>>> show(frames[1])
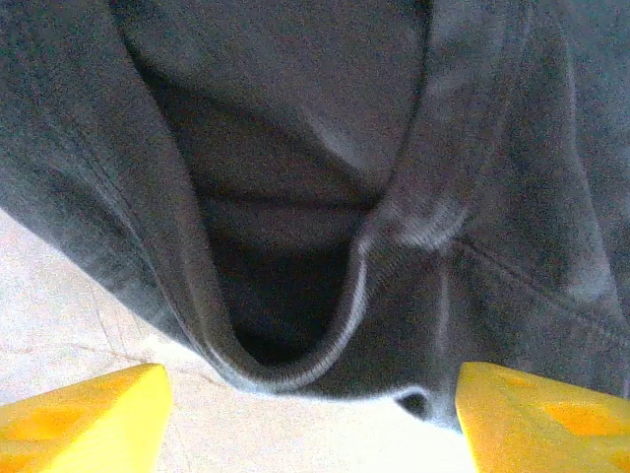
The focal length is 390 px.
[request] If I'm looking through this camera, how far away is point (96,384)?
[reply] 7.9 centimeters
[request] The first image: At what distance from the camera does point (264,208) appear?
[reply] 10.7 centimeters
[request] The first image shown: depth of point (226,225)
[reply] 10.7 centimeters
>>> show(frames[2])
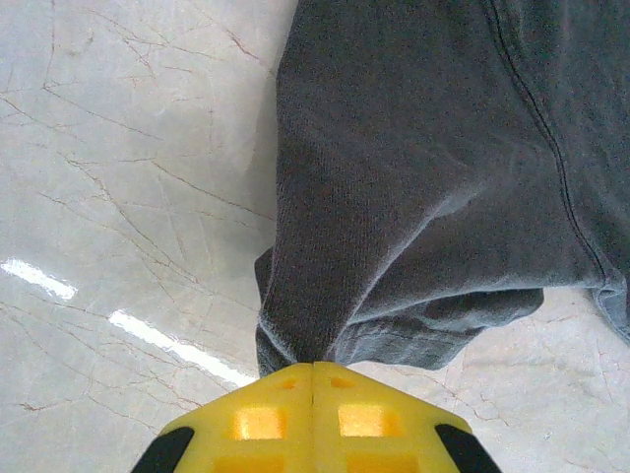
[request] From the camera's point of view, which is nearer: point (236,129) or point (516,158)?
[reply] Point (236,129)
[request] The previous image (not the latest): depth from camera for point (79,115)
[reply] 8.7 centimeters
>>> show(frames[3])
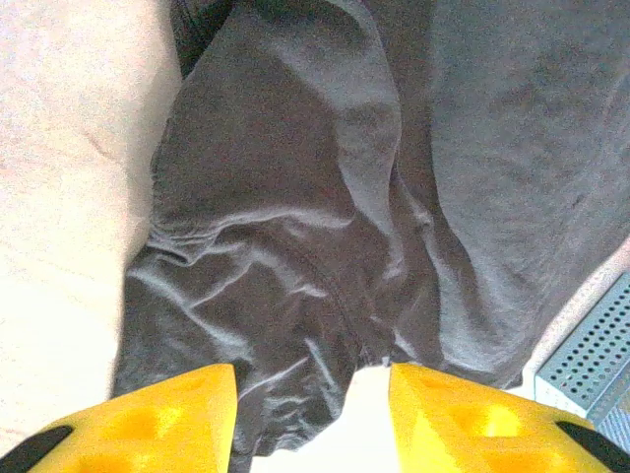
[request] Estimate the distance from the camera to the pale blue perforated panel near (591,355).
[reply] 62.2 centimeters
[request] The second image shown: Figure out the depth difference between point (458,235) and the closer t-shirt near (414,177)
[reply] 2.5 centimeters
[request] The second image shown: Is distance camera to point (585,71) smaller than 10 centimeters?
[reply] No
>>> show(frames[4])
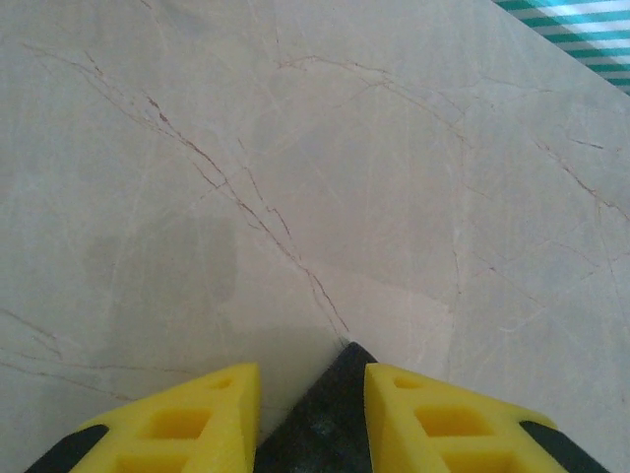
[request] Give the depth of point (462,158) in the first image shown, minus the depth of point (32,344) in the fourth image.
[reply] 2.9 centimeters
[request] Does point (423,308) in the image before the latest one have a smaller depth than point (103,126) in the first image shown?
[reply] No
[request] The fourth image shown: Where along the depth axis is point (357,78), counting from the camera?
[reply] 10.8 centimeters
